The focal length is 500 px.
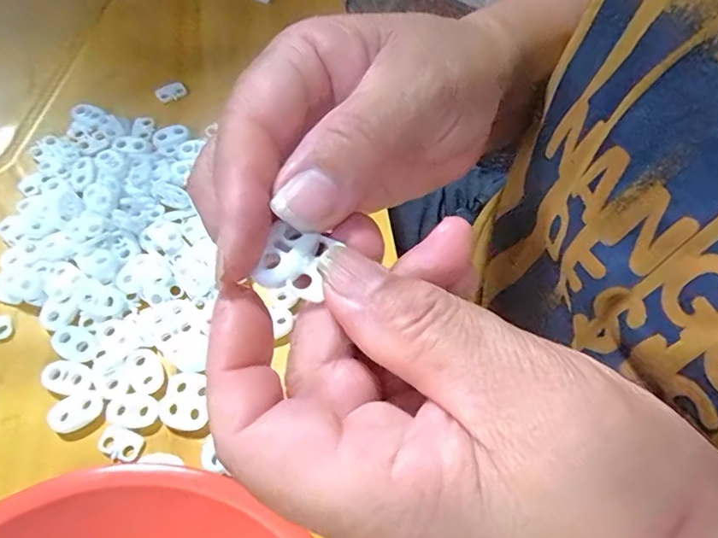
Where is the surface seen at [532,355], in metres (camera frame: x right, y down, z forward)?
(0.037, 0.019, 0.106)

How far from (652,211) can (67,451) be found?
26.3 cm

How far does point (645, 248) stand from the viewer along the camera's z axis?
174mm

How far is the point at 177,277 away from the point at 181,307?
1.8cm

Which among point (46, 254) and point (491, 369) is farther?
point (46, 254)

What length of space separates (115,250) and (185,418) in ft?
0.32

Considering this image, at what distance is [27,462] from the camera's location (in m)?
0.23

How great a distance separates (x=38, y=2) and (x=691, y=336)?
0.60 m

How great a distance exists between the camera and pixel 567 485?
9.4cm

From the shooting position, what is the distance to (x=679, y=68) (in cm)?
16.0

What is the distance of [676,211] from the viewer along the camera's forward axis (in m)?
0.17

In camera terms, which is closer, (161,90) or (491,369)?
(491,369)

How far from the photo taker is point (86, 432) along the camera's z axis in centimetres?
23.5

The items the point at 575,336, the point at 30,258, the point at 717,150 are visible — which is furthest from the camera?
the point at 30,258

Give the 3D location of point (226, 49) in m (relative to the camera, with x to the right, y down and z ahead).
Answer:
(-0.093, -0.156, 0.358)

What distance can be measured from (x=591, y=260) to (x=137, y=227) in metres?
0.23

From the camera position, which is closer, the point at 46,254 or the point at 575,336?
the point at 575,336

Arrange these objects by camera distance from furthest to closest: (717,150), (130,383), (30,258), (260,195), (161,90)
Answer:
(161,90)
(30,258)
(130,383)
(717,150)
(260,195)

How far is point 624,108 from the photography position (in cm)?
17.4

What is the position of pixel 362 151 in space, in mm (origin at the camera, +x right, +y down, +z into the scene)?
(1, -31, 132)

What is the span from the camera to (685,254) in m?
0.16

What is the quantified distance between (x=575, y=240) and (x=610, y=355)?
4.5 cm

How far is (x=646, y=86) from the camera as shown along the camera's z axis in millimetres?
167
